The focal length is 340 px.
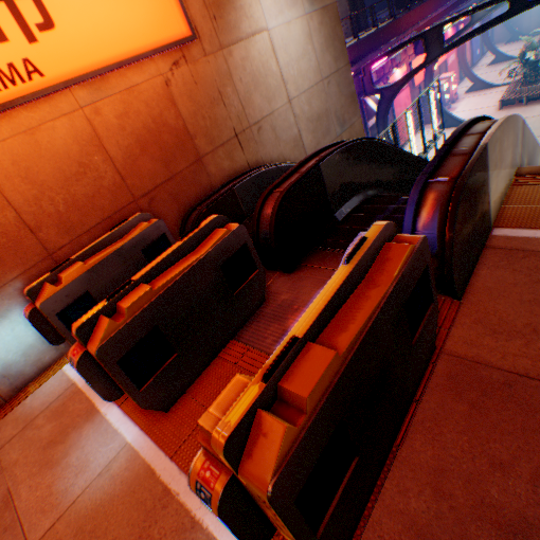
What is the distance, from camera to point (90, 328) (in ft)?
9.48

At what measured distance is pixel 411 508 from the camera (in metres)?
2.20

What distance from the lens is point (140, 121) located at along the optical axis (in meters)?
5.13

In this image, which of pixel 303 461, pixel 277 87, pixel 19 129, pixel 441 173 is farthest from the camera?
pixel 277 87

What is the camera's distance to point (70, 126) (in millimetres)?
4409

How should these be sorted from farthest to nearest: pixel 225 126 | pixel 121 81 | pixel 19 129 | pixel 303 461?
1. pixel 225 126
2. pixel 121 81
3. pixel 19 129
4. pixel 303 461

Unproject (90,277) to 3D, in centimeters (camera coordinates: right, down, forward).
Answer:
(-236, 9, 430)

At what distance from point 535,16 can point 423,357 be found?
46054 millimetres

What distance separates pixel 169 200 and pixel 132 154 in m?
0.97

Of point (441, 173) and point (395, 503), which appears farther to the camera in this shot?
point (441, 173)

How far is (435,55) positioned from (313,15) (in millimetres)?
9158

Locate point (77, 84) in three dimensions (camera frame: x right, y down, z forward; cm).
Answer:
(-259, -251, 423)

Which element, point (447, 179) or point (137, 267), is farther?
point (137, 267)

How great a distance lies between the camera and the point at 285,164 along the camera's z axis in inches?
279

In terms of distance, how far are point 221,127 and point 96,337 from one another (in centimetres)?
485

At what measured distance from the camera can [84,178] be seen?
4650 millimetres

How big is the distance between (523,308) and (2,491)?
5.08 metres

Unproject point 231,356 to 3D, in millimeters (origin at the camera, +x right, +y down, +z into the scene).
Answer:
(-430, 911, 3697)

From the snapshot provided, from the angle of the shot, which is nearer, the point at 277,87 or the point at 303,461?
the point at 303,461

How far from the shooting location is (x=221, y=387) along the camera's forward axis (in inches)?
134

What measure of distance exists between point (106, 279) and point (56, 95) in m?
2.56

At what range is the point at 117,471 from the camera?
3.06m

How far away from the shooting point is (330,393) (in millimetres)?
1774
